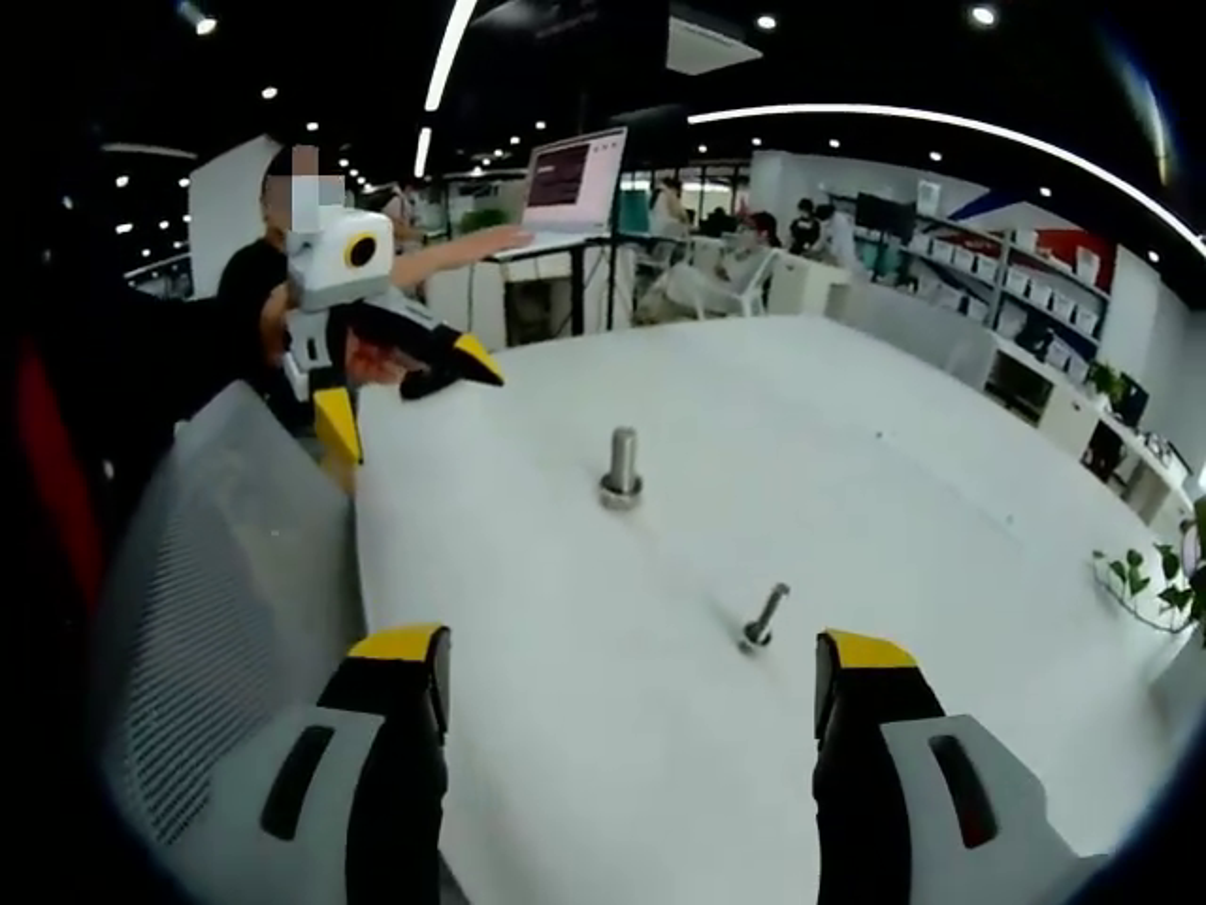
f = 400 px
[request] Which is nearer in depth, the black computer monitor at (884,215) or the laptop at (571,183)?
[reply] The nearer one is the laptop.
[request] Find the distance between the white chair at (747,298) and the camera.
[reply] Approximately 2293 mm.
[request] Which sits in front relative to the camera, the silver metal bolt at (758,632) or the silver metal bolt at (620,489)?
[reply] That would be the silver metal bolt at (758,632).
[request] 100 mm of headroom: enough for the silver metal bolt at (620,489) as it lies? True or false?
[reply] true
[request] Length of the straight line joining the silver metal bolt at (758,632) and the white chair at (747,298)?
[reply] The distance is about 2479 mm.
